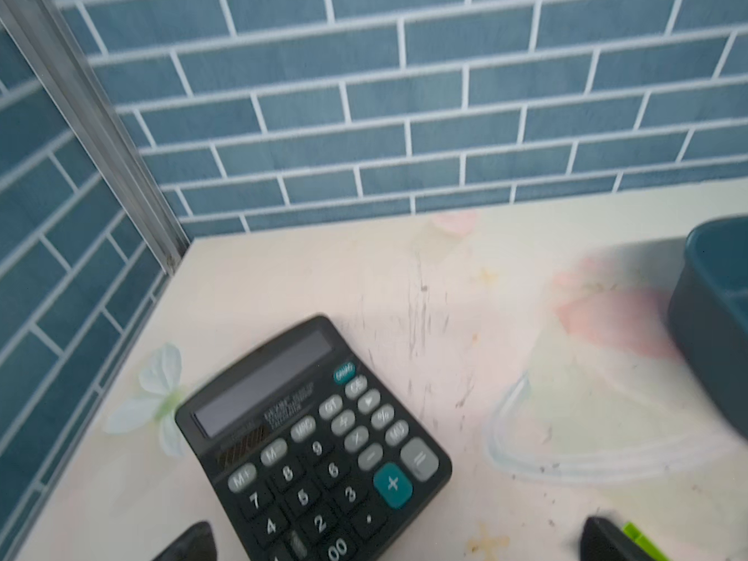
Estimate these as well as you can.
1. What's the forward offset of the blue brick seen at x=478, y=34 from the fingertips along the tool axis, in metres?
0.367 metres from the fingertips.
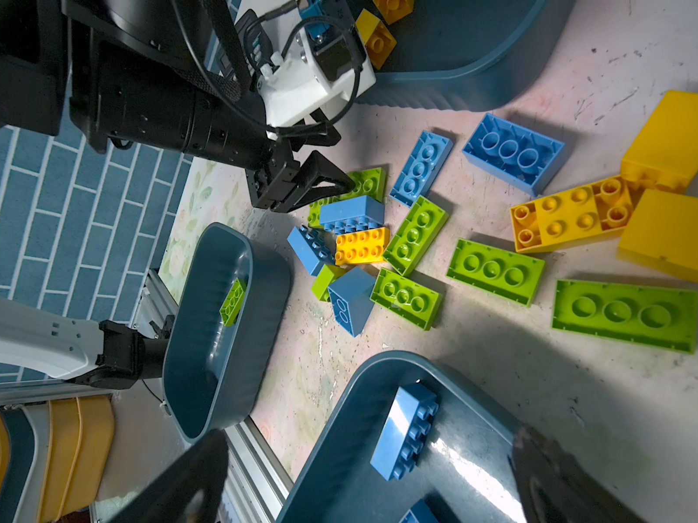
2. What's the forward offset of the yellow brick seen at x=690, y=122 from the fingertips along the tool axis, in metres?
0.105 metres from the fingertips.
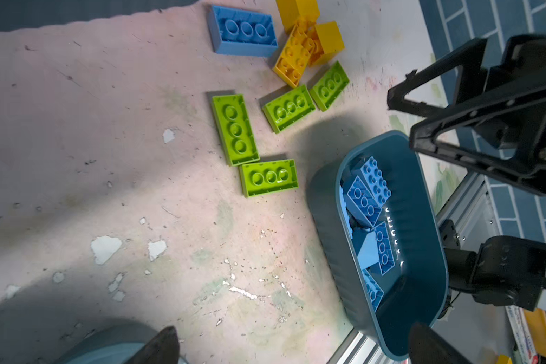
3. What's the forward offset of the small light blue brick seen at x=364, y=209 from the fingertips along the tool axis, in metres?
0.209 metres from the fingertips.
